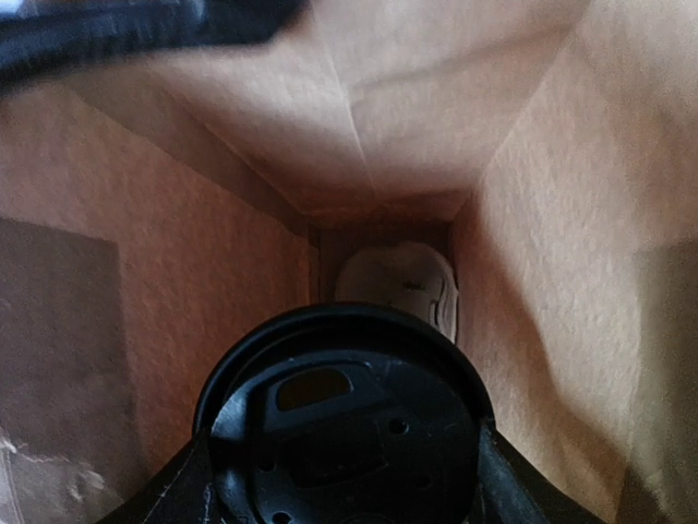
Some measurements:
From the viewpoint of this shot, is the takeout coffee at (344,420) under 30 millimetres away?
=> No.
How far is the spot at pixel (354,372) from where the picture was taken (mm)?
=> Looks like 81 millimetres.
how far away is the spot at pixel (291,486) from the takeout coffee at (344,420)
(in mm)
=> Around 21 millimetres.
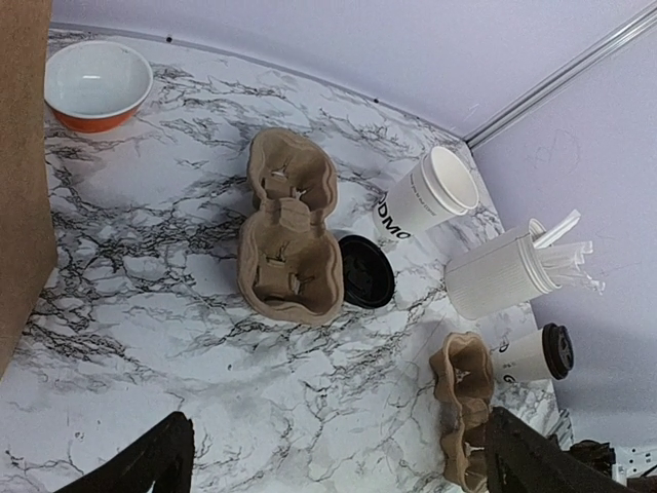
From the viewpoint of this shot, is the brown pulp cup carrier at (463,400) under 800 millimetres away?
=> Yes.
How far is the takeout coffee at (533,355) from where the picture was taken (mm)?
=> Looks like 433 millimetres.
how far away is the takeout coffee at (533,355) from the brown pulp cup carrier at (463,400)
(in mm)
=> Around 141 millimetres.
